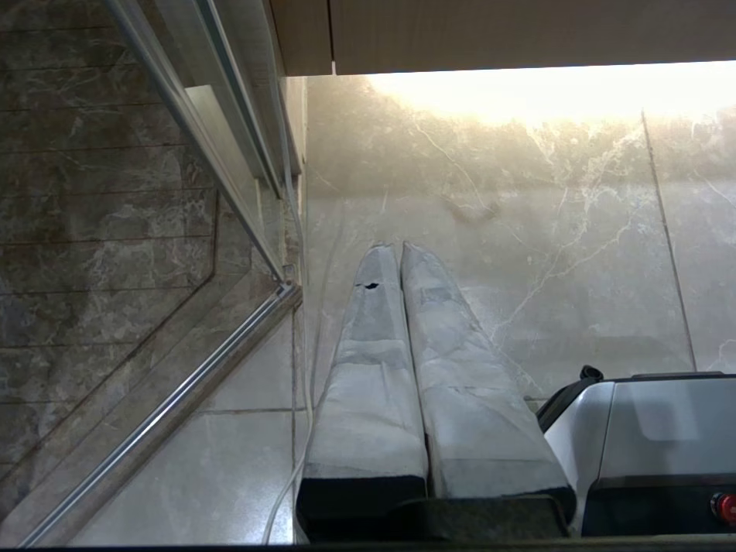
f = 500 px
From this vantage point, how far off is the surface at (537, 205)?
Looking through the camera, the surface at (537, 205) is about 80.5 cm away.
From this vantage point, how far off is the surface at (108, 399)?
Looking through the camera, the surface at (108, 399) is about 67.1 cm away.
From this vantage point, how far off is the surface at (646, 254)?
Looking through the camera, the surface at (646, 254) is about 78.5 cm away.
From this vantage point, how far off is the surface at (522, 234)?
Looking through the camera, the surface at (522, 234) is about 79.0 cm away.
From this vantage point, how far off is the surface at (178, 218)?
Looking through the camera, the surface at (178, 218) is about 75.6 cm away.
